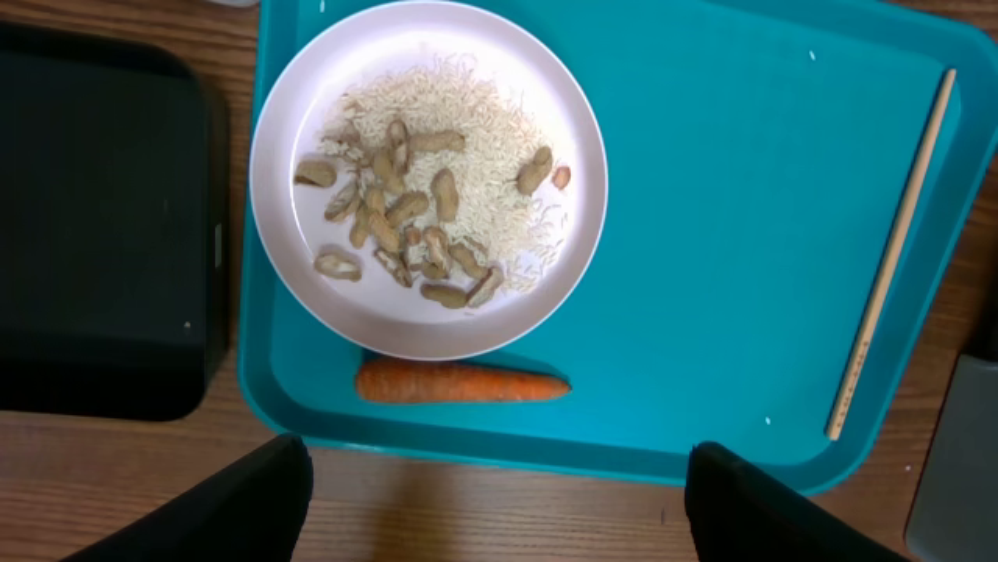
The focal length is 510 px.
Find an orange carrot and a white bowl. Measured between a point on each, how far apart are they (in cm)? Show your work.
Orange carrot: at (396, 381), depth ≈ 28.7 cm
White bowl: at (393, 38), depth ≈ 25.5 cm
Gap across the image ≈ 17.9 cm
Depth gap = 28.7 - 25.5 = 3.2 cm
Distance = √(gap across the image² + depth gap²) = √(17.9² + 3.2²) = 18.2 cm
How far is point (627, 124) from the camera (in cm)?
28.7
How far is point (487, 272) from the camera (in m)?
0.29
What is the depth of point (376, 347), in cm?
28.4
